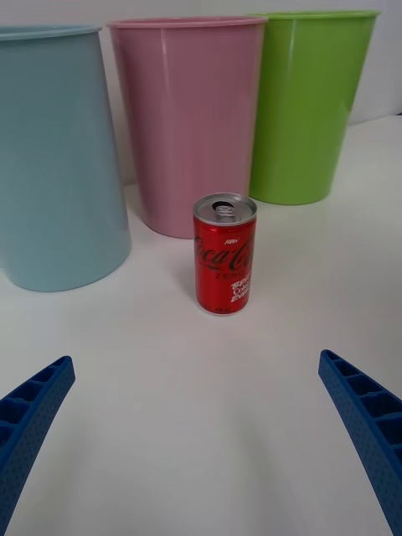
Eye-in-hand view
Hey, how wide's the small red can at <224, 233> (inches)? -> About 1.9 in.
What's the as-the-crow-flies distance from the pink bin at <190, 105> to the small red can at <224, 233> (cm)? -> About 14.6 cm.
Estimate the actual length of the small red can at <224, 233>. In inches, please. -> About 4.3 in.
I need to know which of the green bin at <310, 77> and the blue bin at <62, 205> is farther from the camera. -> The green bin.
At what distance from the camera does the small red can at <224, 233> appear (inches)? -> About 9.9 in.
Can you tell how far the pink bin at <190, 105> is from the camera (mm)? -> About 313 mm.
